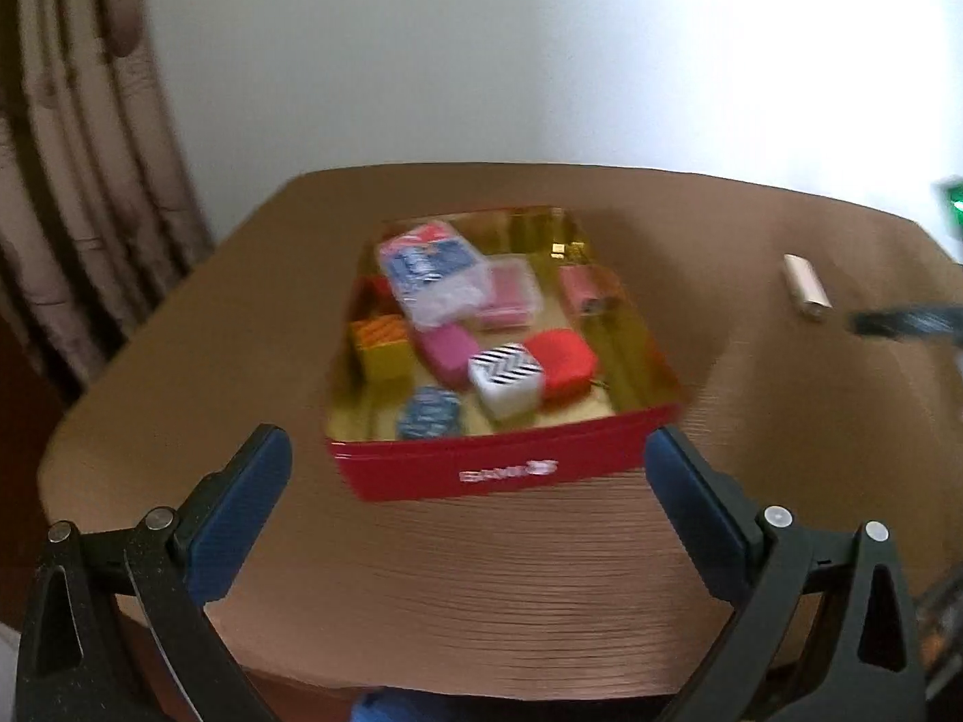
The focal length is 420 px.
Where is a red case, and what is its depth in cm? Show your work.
Position in the image: (563, 360)
Endpoints: (554, 328), (573, 402)
Span in pixels = √((573 - 554)² + (402 - 328)²) = 76 px
True span ≈ 5.3 cm
Distance = focal length · true span / span in pixels = 420 · 5.3 / 76 = 29.3 cm
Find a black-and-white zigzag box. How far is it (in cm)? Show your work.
Position in the image: (508, 380)
Endpoints: (492, 348), (524, 415)
Span in pixels = √((524 - 492)² + (415 - 348)²) = 74 px
True span ≈ 4.7 cm
Distance = focal length · true span / span in pixels = 420 · 4.7 / 74 = 26.7 cm
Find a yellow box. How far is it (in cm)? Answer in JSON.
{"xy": [384, 351], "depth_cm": 27.3}
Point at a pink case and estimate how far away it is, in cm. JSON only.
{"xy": [449, 351], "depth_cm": 28.9}
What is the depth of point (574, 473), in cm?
22.0
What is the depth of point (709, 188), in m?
0.515
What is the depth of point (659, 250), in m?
0.423
